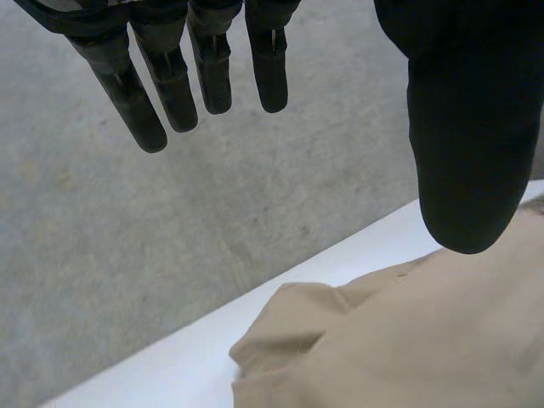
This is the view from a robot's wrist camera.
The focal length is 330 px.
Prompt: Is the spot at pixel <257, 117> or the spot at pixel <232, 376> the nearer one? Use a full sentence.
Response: In the comparison between the spot at pixel <257, 117> and the spot at pixel <232, 376>, the closer to the camera is the spot at pixel <232, 376>.

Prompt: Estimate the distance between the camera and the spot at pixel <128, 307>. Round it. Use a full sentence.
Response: Along the camera's viewing axis, the spot at pixel <128, 307> is 73 cm out.

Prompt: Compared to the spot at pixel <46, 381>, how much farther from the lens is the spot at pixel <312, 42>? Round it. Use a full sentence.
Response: The distance from the camera to the spot at pixel <312, 42> exceeds that to the spot at pixel <46, 381> by 25 cm.

